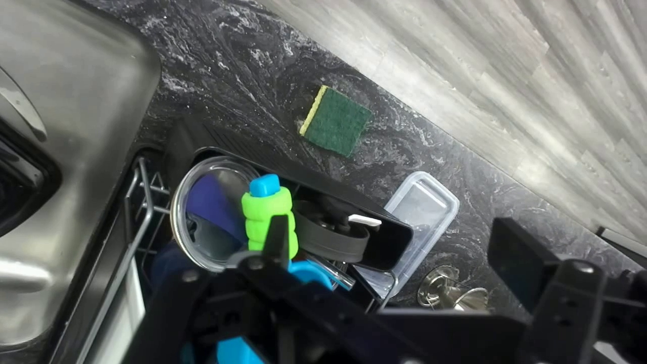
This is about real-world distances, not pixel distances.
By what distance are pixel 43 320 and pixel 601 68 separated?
2722 mm

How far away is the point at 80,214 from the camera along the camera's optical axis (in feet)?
1.724

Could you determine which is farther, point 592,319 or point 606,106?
point 606,106

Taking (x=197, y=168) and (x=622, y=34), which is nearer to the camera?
(x=197, y=168)

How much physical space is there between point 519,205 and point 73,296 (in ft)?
2.562

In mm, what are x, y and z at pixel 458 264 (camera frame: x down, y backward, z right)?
(164, -757, 275)

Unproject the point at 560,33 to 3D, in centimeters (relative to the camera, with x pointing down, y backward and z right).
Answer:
(-75.7, -187.3, 119.3)

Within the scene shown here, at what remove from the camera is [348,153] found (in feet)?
1.659

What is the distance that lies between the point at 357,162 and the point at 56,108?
0.395 m

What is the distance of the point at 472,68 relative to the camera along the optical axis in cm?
169.5

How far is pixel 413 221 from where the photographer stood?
0.621m

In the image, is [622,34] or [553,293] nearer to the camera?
[553,293]

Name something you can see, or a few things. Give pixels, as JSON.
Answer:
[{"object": "cup", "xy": [311, 273]}]

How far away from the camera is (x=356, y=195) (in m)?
0.411

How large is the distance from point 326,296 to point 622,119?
318.9 centimetres

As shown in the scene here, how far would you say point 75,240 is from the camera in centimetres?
53.2

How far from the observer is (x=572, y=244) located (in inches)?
37.94

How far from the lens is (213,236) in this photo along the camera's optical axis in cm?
27.8
